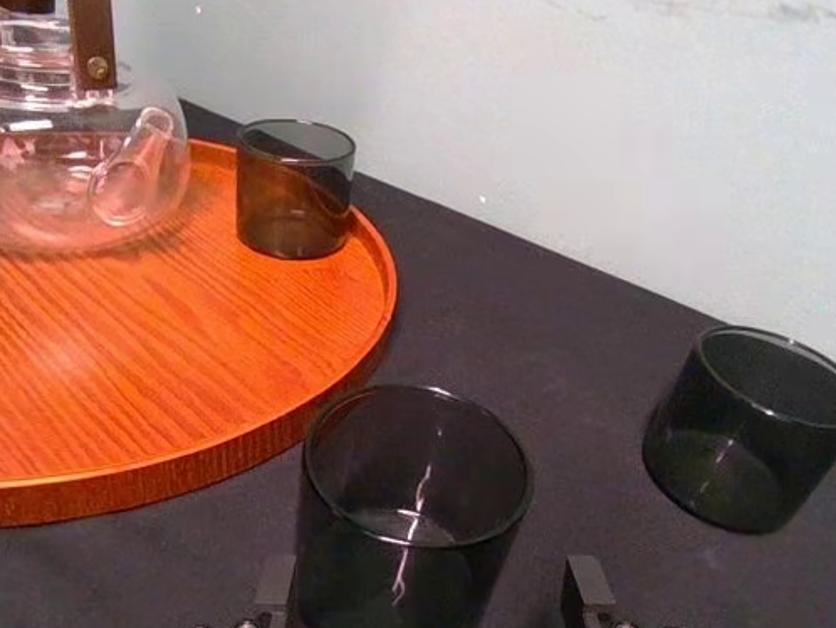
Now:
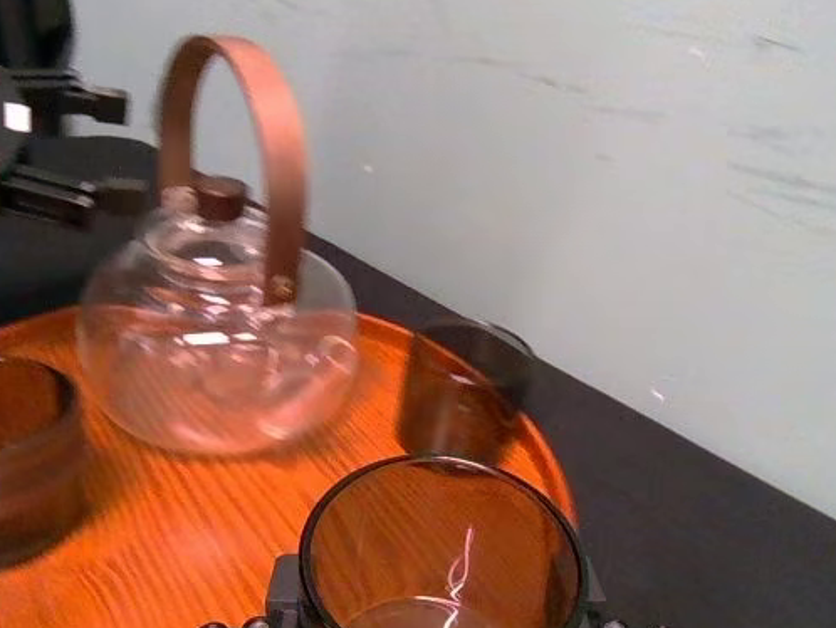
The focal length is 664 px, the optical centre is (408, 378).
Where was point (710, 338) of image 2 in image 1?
[522, 137]
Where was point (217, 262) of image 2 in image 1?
[28, 49]
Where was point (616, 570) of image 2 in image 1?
[439, 322]
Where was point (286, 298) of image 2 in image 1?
[103, 80]
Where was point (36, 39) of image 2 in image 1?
out of view
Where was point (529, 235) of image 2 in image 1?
[358, 60]
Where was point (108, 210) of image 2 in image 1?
out of view
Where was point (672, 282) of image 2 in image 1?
[486, 88]
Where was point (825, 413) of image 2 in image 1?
[617, 192]
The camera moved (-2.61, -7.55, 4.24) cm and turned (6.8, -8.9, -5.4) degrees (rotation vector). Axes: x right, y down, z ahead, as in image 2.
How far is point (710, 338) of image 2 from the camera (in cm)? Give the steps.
Match in image 1: (522, 137)
Lens distortion: small
With the camera's turn undone = (522, 137) rotated by (-6.8, 8.9, 5.4) degrees = (645, 231)
Disparity in y = 231 − 338 = -107 px
Pixels from centre = 231 − 378 = -147 px
Depth = (focal length × move down − pixels from centre × move ahead) / disparity = (664 × (-7.55) − (-147) × 4.24) / (-107) = (-5013.2 − (-623.28)) / (-107) = -4389.92 / (-107) = 41.0 cm
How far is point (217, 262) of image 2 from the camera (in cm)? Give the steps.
Match in image 1: (28, 49)
Lens distortion: small
With the camera's turn undone = (28, 49) rotated by (-6.8, 8.9, 5.4) degrees = (194, 135)
Disparity in y = 135 − 262 = -127 px
Pixels from centre = 135 − 378 = -243 px
Depth = (focal length × move down − pixels from centre × move ahead) / disparity = (664 × (-7.55) − (-243) × 4.24) / (-127) = (-5013.2 − (-1030.32)) / (-127) = -3982.88 / (-127) = 31.4 cm
